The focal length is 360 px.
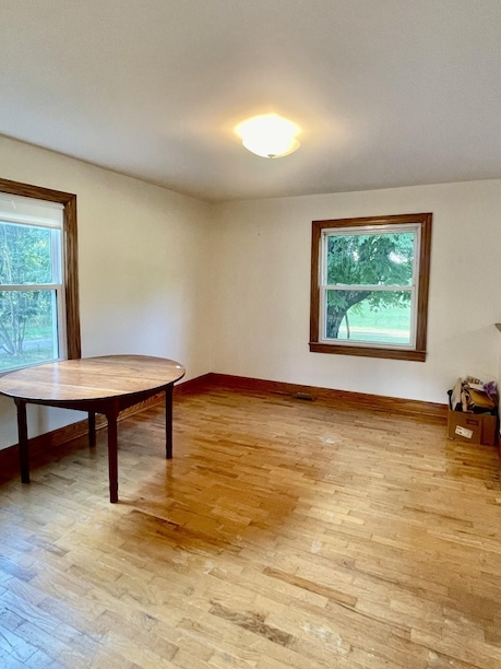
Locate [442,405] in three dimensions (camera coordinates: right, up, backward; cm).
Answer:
(201, -72, -366)

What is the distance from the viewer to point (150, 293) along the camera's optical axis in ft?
13.2

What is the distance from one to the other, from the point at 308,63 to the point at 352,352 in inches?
120

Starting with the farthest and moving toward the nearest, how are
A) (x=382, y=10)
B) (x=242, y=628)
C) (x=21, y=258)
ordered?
(x=21, y=258) > (x=242, y=628) > (x=382, y=10)

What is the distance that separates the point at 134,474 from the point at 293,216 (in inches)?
124

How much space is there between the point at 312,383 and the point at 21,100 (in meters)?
3.61

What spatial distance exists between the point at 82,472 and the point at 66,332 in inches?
46.6

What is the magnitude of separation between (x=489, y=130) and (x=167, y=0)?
80.3 inches

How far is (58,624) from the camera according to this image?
159 cm

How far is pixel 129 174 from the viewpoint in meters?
3.50

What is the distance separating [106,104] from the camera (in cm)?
205

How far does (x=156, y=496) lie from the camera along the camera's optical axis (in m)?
2.43

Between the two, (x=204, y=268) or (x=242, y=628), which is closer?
(x=242, y=628)

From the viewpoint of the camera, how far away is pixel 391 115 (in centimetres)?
199

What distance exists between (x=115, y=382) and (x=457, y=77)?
101 inches

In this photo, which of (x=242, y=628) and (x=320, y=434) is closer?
(x=242, y=628)

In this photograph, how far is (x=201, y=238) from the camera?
4.64 m

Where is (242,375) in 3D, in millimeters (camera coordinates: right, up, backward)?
(-74, -520, -4837)

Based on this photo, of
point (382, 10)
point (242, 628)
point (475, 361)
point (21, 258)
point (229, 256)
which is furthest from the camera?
point (229, 256)

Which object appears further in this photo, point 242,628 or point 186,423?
point 186,423

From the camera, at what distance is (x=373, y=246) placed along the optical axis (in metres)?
3.87

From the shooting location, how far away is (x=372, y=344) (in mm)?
4009

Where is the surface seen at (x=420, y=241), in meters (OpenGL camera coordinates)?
(1.79, 0.98, -3.59)
